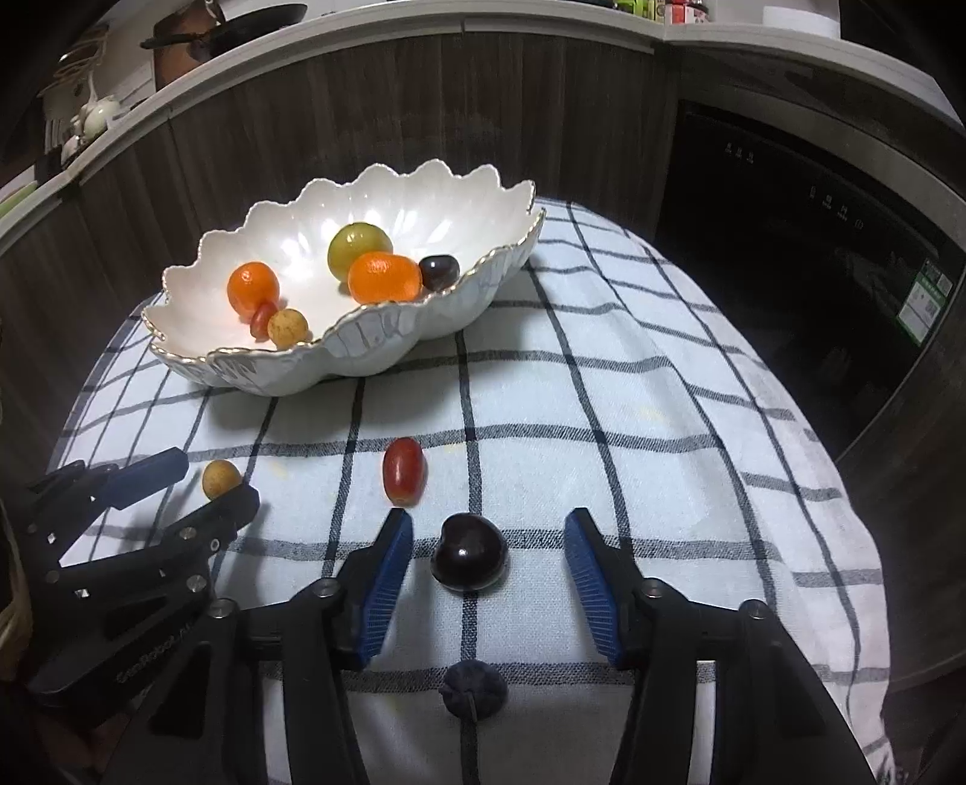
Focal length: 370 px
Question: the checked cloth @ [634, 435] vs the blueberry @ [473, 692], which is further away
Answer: the checked cloth

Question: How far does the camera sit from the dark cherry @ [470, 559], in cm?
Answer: ~11.7 cm

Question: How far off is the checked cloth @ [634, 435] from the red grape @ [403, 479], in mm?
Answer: ~107 mm

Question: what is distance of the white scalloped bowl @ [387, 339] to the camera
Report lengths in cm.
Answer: ~14.9 cm

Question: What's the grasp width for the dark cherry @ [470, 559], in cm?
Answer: ~2.5 cm

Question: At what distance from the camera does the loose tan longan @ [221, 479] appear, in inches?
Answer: ~5.6 in

